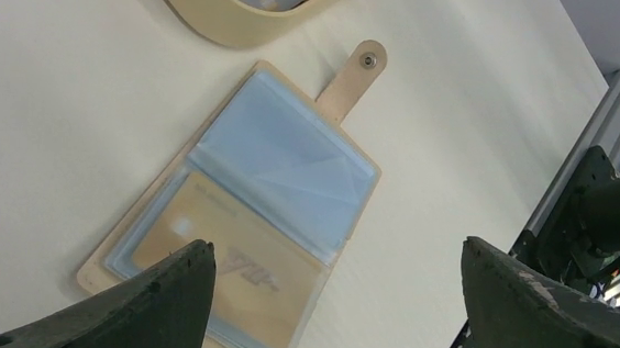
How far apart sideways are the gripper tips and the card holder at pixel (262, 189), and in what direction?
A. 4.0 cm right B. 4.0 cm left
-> B.
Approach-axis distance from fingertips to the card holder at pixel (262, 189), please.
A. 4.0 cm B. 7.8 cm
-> B.
